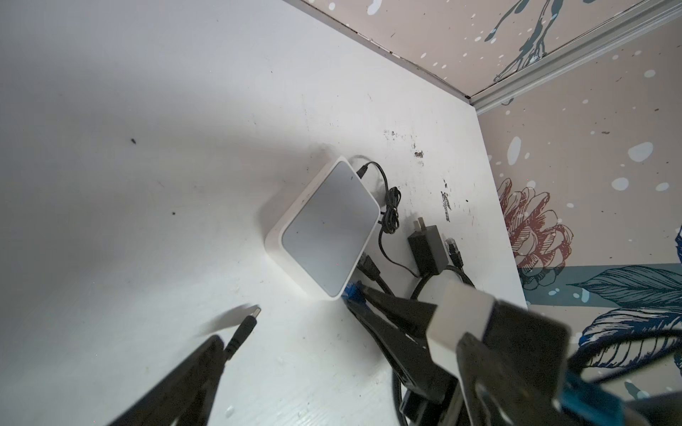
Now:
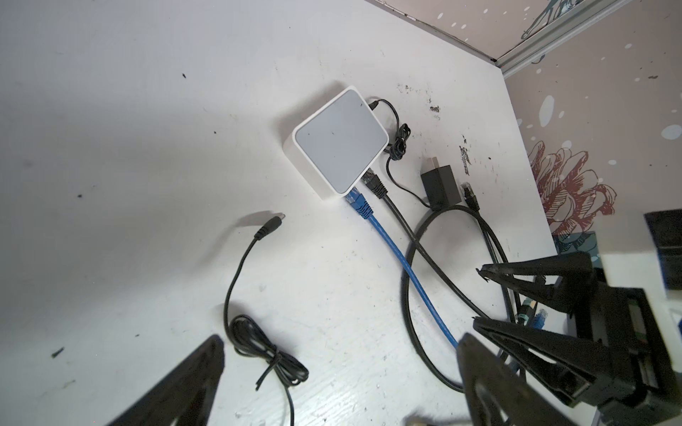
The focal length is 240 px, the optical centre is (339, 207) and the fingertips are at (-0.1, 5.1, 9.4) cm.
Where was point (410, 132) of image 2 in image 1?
[400, 195]
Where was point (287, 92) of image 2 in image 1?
[268, 157]
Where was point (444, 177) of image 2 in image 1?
[431, 240]
